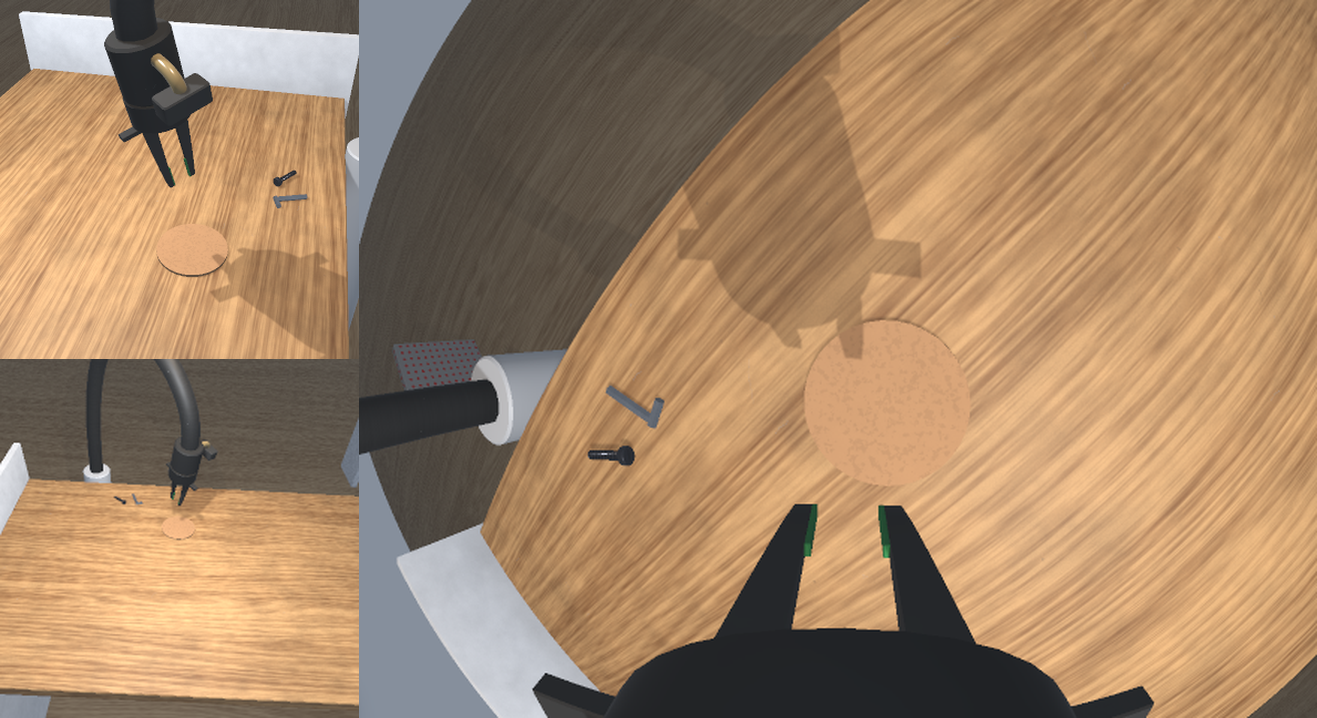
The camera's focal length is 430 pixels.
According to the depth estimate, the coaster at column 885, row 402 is 252 mm from the camera.
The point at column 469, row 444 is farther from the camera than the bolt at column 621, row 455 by 1467 mm.
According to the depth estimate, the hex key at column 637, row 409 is 295 mm from the camera.
